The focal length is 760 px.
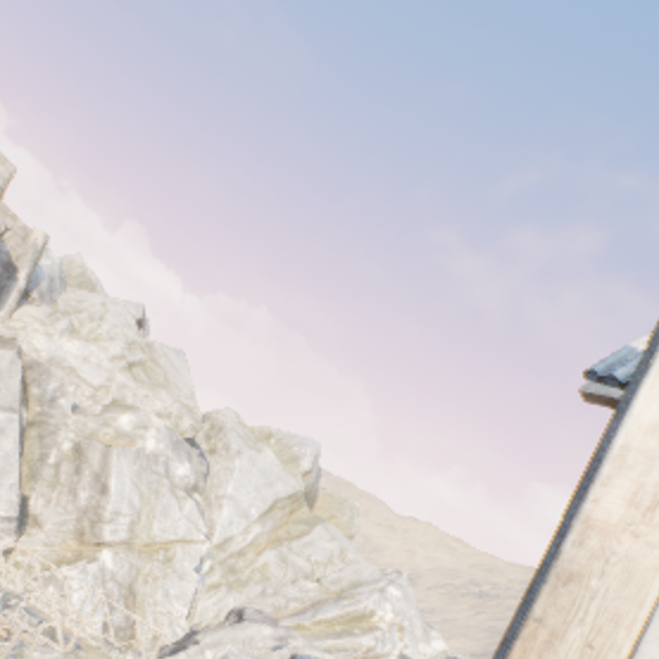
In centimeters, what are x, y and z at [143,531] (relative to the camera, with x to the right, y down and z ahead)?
(-937, 1018, 3634)

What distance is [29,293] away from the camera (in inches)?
1590

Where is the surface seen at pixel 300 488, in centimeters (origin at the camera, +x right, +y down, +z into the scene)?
(-173, 922, 4294)

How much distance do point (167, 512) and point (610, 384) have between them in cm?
3319

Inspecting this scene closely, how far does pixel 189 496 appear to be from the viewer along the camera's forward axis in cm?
3852

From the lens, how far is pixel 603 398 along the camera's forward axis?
284 inches

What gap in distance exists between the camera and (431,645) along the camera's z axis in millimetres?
35784

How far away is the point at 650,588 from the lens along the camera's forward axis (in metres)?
2.24

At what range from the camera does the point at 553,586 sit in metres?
2.35

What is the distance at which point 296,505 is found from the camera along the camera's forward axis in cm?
4290

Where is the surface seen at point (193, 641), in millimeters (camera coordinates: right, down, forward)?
(-6249, 14488, 32913)

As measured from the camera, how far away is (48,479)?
3661 cm

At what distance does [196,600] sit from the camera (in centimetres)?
3512
